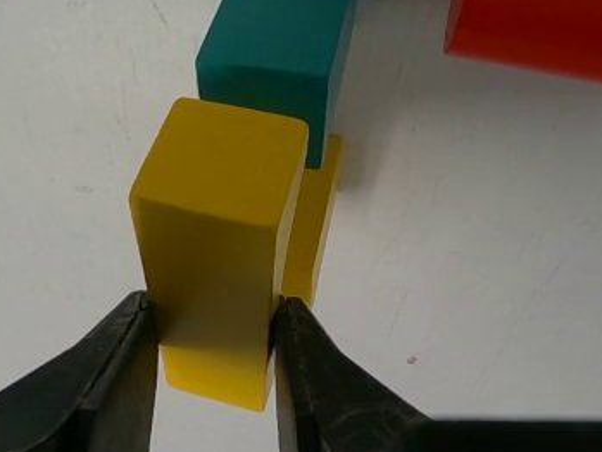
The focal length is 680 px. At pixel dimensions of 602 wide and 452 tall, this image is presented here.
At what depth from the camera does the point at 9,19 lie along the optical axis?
0.187 m

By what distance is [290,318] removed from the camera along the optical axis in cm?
12.5

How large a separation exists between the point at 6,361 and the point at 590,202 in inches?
12.75

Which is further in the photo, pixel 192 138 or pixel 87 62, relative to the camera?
pixel 87 62

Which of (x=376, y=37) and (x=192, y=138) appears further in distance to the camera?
(x=376, y=37)

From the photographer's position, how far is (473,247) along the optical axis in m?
0.229

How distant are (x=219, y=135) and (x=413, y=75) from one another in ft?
0.270

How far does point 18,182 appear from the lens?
0.246 meters

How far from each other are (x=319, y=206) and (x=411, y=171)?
37 mm

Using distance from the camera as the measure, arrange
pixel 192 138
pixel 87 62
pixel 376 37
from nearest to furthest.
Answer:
pixel 192 138, pixel 376 37, pixel 87 62

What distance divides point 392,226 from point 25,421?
0.166m

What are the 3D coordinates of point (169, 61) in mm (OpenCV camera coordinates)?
(-37, -47, 190)

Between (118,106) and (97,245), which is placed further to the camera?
(97,245)

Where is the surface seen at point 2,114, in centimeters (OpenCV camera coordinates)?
(-10.0, -3.7, 21.8)

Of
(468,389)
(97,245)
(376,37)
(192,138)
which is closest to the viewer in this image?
(192,138)

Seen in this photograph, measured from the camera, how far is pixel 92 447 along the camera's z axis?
0.079 m

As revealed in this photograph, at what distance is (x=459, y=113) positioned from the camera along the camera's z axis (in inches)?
7.37

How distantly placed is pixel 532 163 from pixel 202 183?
0.120m

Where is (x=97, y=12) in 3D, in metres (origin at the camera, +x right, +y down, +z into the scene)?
(-0.056, -0.058, 0.181)

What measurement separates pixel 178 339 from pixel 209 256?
0.117 ft

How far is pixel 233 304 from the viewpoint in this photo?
12.6cm

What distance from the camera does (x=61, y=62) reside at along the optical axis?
0.196 metres

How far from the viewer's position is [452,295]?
0.252 metres
